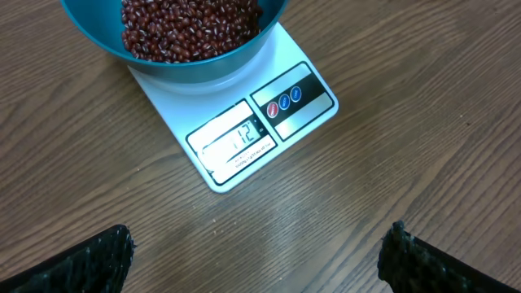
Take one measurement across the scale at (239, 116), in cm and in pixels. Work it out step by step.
Physical size ~ 15.0 cm
Opposite edges: (173, 133), (298, 48)
Apparent size = sqrt((298 - 173)**2 + (133 - 48)**2) = 151 px
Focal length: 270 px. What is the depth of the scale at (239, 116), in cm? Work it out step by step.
Depth = focal length * physical size / apparent size = 270 * 15.0 / 151 = 26.8 cm
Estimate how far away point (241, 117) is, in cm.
25.0
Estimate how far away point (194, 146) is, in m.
0.24
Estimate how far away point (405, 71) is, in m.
0.30
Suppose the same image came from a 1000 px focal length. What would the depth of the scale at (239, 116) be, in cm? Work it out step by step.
Depth = focal length * physical size / apparent size = 1000 * 15.0 / 151 = 99.3 cm
